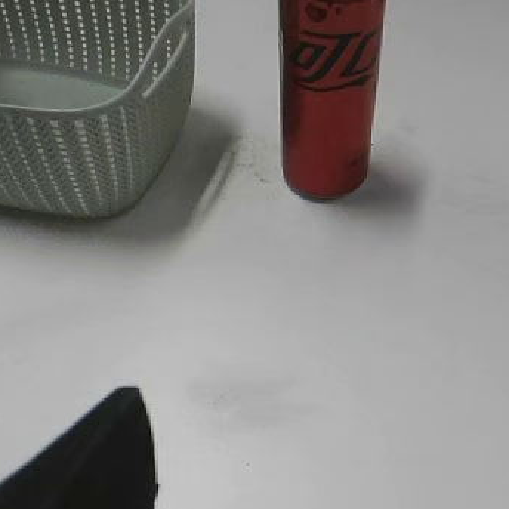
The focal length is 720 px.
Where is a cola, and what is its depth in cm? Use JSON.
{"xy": [332, 80], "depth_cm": 37.8}
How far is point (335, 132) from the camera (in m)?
0.41
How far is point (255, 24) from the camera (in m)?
0.56
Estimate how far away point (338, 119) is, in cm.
39.8
